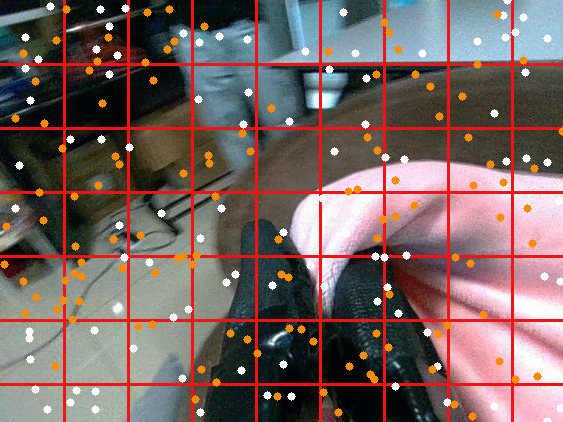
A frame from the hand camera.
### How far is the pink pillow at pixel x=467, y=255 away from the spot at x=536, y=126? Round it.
About 46 centimeters

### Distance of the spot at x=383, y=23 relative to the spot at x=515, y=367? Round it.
About 109 centimeters

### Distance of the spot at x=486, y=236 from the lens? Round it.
About 8 centimeters

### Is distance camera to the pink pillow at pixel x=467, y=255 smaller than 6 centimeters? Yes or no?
No

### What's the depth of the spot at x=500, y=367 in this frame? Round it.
About 8 centimeters

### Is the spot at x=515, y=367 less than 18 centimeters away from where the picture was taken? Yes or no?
Yes

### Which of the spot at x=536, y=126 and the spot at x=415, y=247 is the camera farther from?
The spot at x=536, y=126

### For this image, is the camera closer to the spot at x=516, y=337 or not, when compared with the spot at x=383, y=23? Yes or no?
Yes

